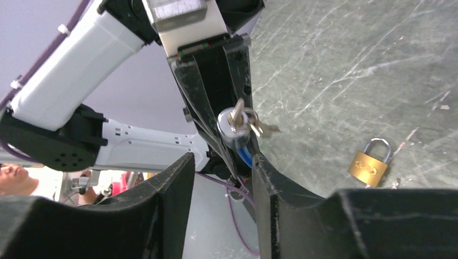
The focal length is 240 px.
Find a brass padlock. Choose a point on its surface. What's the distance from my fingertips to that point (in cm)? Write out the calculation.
Where the fingertips would meet: at (224, 157), depth ≈ 14.9 cm
Brass padlock: at (368, 168), depth ≈ 35.4 cm
Forward = object depth - fingertip depth = 35.4 - 14.9 = 20.5 cm
Right of the fingertips ≈ 21.1 cm
Down from the fingertips ≈ 4.3 cm
Straight-line distance = √(forward² + right² + down²) = √(20.5² + 21.1² + 4.3²) = 29.7 cm
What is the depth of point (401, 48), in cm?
36.3
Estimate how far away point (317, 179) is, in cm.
43.6
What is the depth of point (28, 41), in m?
0.52
